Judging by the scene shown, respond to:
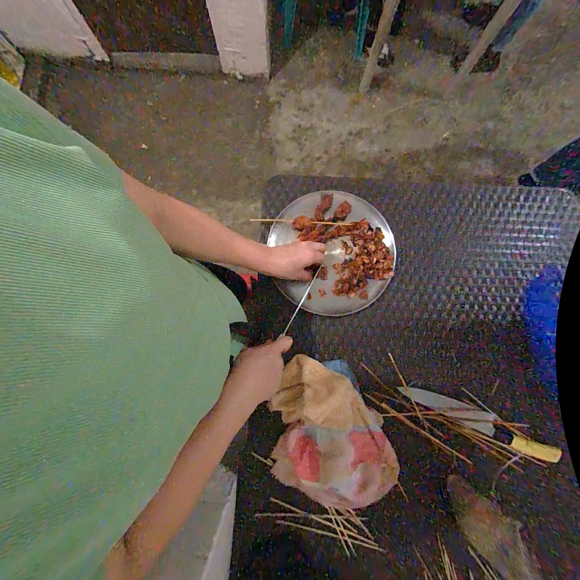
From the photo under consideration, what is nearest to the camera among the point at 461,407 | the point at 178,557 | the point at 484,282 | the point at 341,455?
the point at 178,557

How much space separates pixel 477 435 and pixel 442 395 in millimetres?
96

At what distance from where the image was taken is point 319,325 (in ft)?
1.787

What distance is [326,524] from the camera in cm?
47.6

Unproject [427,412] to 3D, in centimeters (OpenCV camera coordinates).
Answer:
(27.2, 24.2, 51.1)

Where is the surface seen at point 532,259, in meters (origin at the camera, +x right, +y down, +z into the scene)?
(0.536, -0.067, 0.573)

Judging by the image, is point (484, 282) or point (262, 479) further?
point (484, 282)

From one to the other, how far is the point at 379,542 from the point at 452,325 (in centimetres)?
43.5

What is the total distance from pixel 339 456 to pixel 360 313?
0.272 metres

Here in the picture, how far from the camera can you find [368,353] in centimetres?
53.8

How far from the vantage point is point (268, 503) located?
19.31 inches

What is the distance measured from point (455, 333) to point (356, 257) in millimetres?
265

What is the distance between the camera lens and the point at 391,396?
517 millimetres

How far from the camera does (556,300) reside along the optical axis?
55.0cm

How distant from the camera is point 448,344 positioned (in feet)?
1.792

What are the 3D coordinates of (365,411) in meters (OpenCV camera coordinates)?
(0.141, 0.228, 0.485)

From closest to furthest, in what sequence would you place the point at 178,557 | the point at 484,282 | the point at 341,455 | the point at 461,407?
1. the point at 178,557
2. the point at 341,455
3. the point at 461,407
4. the point at 484,282

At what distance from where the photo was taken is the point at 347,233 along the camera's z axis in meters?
0.567

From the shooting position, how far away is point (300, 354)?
1.728ft

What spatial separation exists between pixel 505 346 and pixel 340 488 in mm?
436

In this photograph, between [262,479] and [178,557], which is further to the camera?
[262,479]

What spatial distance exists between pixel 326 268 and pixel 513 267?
41.2 centimetres

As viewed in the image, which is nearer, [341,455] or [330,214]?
[341,455]
